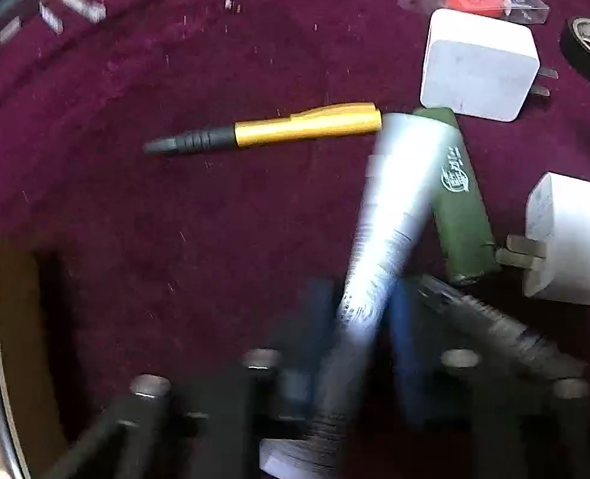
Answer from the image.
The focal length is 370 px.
please estimate depth for point column 108, row 81 0.217 m
What is the distance between point column 141, row 203 and point column 523, row 278, measured point to point? 0.174 m
How long would a straight line from point column 316, row 77 to point column 108, row 81 be? 0.149 m
Depth to point column 445, row 253, please. 0.132 m
What is the distance between the camera and point column 316, row 77? 0.184 m
hey which is further back, point column 141, row 203 or point column 134, row 360 point column 141, row 203
What's the distance from my viewpoint to point column 523, row 278? 0.124 m
